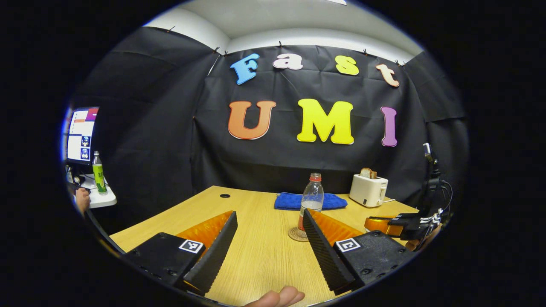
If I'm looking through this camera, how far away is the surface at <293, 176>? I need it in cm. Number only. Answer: 73.6
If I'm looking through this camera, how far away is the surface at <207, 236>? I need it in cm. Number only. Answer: 8.2
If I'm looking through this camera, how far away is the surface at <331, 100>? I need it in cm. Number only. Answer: 71.6
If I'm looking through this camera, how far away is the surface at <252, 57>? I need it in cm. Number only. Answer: 80.2
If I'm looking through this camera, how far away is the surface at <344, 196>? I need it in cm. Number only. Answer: 68.9
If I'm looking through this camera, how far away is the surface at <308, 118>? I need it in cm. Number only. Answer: 73.6
